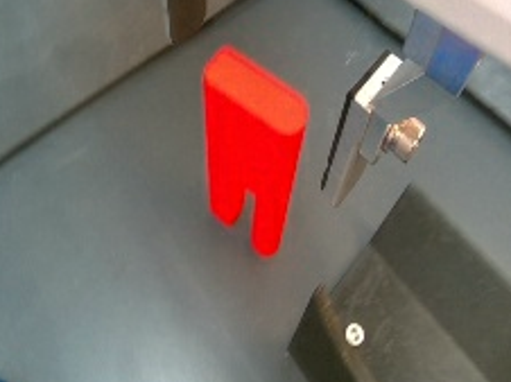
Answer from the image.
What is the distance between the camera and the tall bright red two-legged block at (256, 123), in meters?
Somewhere near 0.163 meters.
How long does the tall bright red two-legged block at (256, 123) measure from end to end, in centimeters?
It's 10.2 centimeters long.
